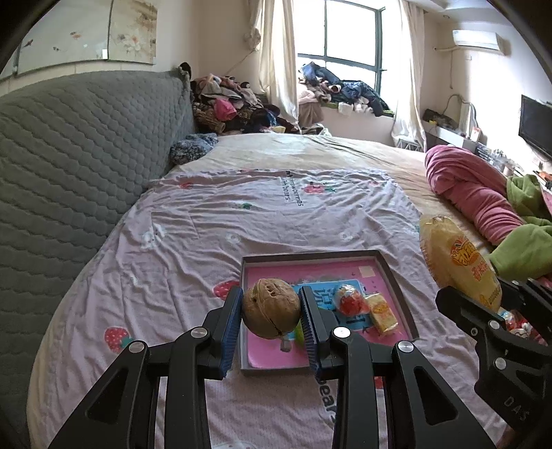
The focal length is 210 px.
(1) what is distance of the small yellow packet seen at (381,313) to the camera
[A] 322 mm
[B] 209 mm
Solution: A
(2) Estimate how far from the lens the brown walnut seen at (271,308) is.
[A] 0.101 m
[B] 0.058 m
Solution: A
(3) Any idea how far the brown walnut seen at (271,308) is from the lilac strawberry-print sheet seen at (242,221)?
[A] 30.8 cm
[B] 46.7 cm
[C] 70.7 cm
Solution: B
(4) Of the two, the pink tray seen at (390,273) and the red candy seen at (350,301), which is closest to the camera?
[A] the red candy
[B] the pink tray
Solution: A
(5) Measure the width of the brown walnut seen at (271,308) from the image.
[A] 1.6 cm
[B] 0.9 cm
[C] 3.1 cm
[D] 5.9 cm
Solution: C
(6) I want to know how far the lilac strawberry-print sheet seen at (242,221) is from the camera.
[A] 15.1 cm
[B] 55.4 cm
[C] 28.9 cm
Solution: B
